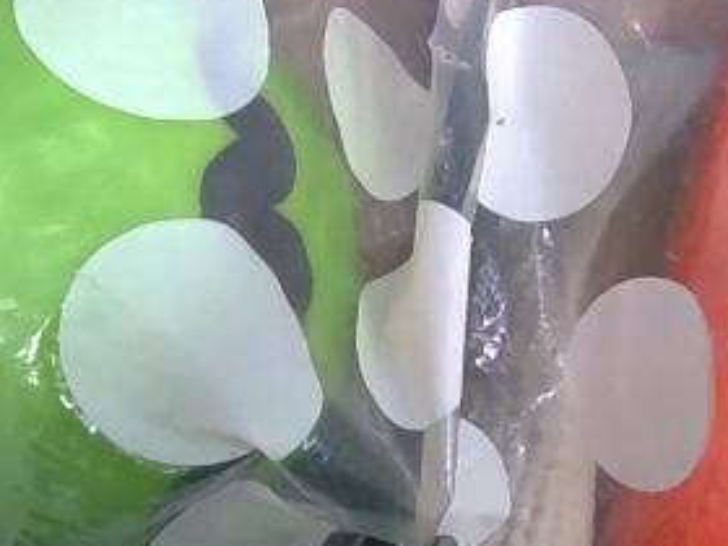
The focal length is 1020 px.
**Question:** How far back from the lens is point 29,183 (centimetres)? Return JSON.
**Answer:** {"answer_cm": 11.4}

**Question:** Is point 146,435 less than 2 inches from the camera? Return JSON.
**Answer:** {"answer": false}

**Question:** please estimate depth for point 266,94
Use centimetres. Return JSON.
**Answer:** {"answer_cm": 12.4}

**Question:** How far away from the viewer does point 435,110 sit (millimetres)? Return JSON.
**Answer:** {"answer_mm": 150}

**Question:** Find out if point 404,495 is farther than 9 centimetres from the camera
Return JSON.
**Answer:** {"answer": true}

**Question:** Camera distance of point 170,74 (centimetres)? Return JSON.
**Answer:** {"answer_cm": 12.1}

